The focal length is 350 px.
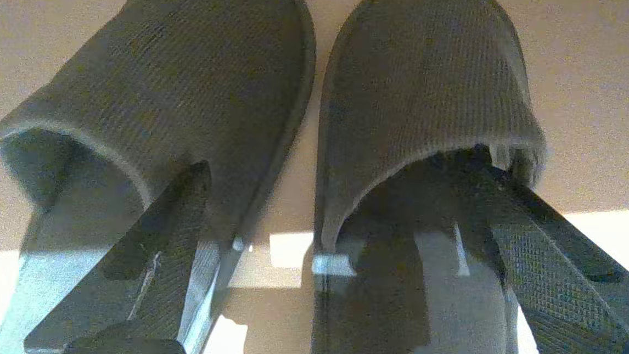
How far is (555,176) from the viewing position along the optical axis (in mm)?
186

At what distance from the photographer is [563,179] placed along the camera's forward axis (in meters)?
0.19

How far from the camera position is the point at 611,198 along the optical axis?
0.607ft

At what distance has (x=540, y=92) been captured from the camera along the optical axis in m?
0.19

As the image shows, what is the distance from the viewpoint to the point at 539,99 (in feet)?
0.63

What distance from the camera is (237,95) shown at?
0.522ft

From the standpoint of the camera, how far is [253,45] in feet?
0.55

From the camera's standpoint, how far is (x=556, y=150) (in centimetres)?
18.7
